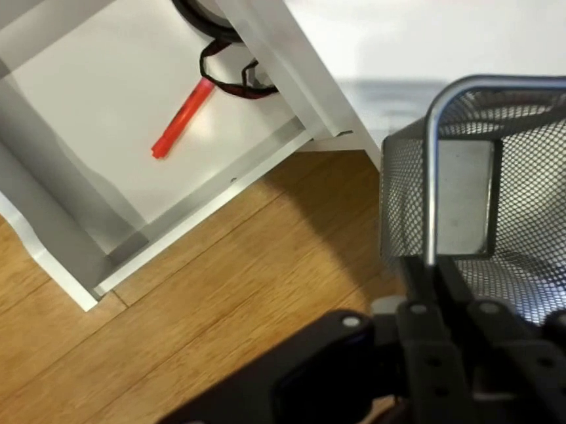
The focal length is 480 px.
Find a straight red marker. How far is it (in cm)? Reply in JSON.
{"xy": [161, 149], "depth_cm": 62.6}
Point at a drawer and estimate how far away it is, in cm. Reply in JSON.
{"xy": [58, 77], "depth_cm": 59.1}
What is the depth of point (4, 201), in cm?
50.1
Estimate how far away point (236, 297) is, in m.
1.043
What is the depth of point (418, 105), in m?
0.303
